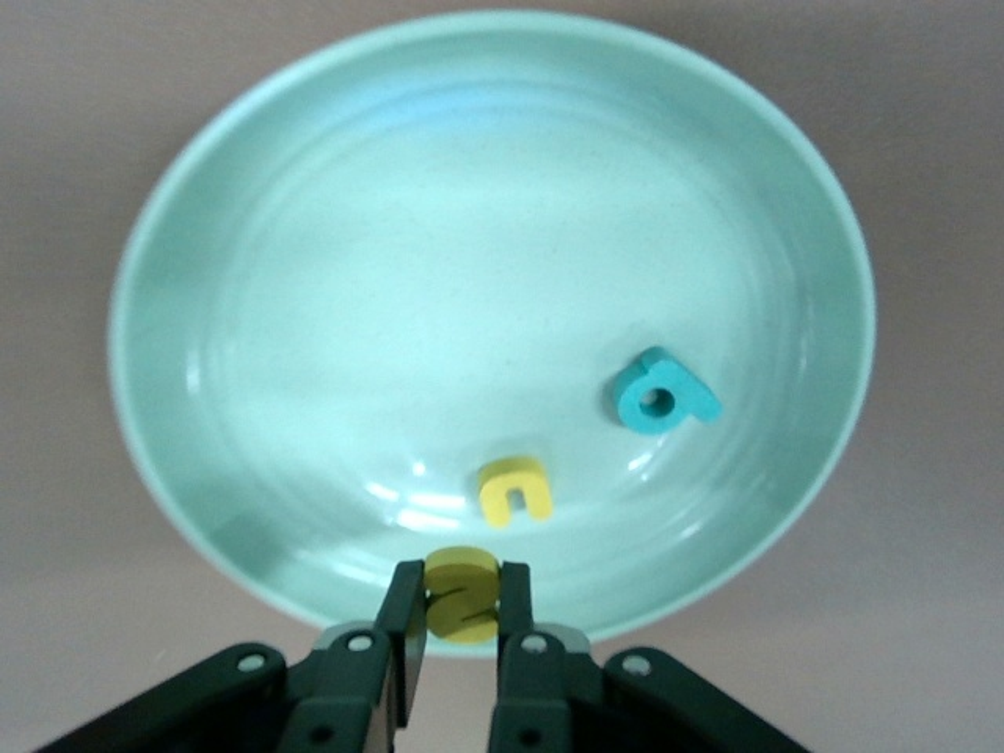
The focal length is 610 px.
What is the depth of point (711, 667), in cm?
27.6
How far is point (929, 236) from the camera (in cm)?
17.0
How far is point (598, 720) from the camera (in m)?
0.11
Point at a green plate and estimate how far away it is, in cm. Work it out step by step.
Location: (237, 189)
Opposite edges: (111, 302), (873, 341)
Apparent span = sqrt((873 - 111)^2 + (341 - 302)^2) = 763 px
Real span ≈ 18.6 cm
Distance = focal length * real span / apparent span = 610 * 18.6 / 763 = 14.9 cm
